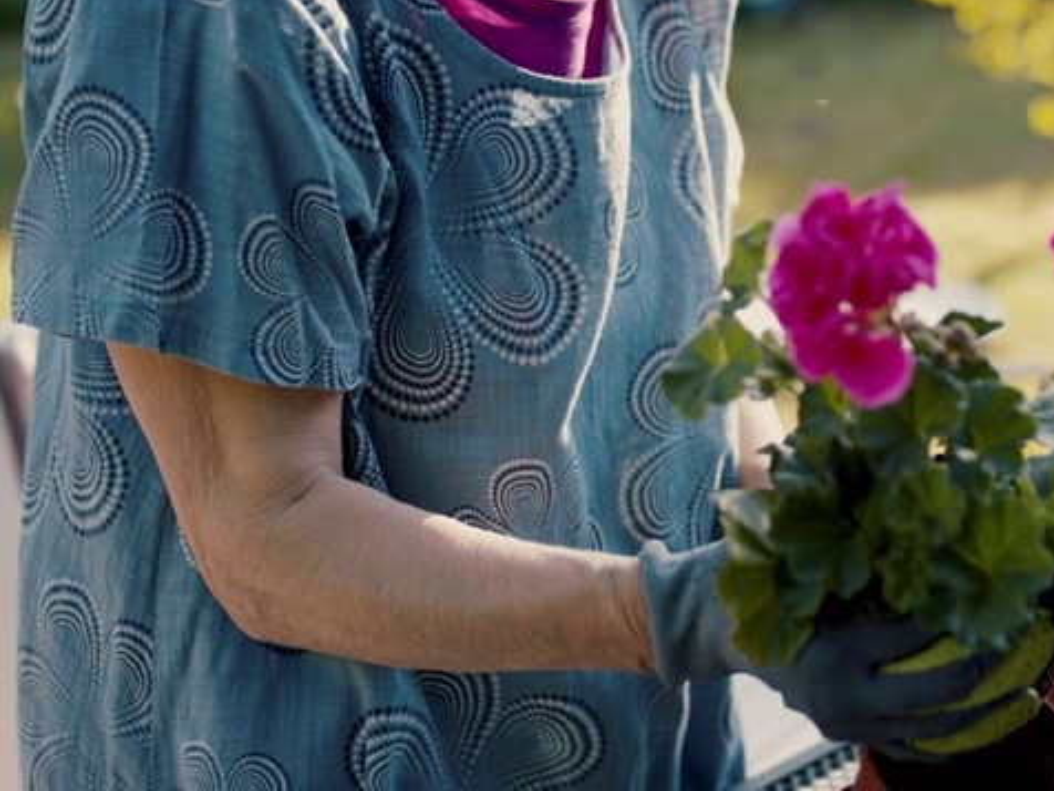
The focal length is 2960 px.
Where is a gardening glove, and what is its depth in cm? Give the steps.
Position in the image: (849, 665)
Endpoints: (649, 608), (1026, 718)
Size in the image = sqrt((1026 - 649)^2 + (718 - 608)^2) = 393 px
Actual size: about 20.8 cm
Distance = focal length * actual size / size in the image = 2960 * 20.8 / 393 = 156.7 cm
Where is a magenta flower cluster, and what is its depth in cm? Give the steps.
Position in the image: (849, 289)
Endpoints: (842, 187), (858, 404)
Size in the image = sqrt((858 - 842)^2 + (404 - 187)^2) = 218 px
Actual size: about 11.1 cm
Distance = focal length * actual size / size in the image = 2960 * 11.1 / 218 = 150.7 cm
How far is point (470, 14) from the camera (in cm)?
180.0
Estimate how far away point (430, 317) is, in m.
1.777
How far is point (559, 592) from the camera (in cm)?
169.7
